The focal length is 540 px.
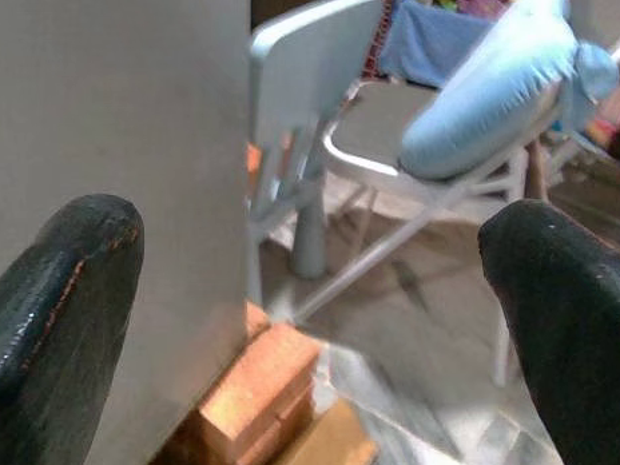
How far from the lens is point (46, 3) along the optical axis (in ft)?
1.011

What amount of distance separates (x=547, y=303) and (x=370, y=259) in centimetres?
85.2

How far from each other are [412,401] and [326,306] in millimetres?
252

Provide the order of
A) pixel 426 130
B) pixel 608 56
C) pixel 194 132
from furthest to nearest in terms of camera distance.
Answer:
pixel 426 130 → pixel 608 56 → pixel 194 132

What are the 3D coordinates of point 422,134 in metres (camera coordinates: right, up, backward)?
(0.167, 0.147, -0.812)

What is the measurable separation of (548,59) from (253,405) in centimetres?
59.5

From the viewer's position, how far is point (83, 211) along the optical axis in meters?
0.082

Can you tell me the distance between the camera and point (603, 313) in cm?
7.2

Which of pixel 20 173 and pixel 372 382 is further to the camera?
pixel 372 382

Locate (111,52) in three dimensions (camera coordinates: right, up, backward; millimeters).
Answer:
(-142, 128, -371)

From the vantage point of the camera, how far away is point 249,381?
77.4 centimetres

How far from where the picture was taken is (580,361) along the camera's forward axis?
0.077m

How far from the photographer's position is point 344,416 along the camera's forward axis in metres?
0.883

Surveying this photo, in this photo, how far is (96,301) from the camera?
0.075 metres

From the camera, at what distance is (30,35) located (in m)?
0.307

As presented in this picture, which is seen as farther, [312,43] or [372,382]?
[372,382]

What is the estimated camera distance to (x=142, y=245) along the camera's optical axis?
9.9cm

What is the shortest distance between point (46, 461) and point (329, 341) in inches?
40.07

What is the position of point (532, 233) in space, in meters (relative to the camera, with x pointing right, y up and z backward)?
(0.036, 0.000, -0.090)

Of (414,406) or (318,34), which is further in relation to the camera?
(414,406)

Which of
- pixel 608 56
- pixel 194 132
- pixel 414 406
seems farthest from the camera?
pixel 414 406

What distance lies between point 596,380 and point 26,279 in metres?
0.074
